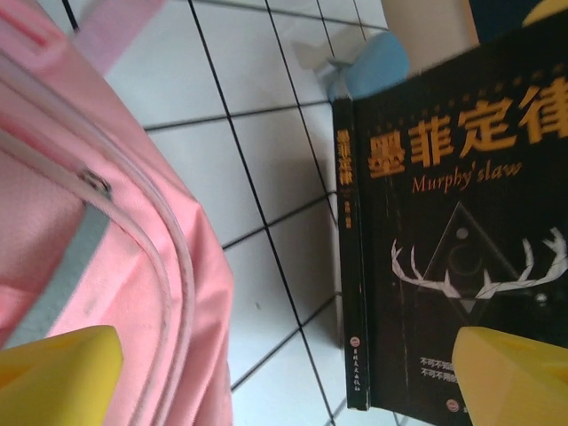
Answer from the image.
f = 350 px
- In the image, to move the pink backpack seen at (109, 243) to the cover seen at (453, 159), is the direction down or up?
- up
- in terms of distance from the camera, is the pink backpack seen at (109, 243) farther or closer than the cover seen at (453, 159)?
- closer
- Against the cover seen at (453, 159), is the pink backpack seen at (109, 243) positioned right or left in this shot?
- left
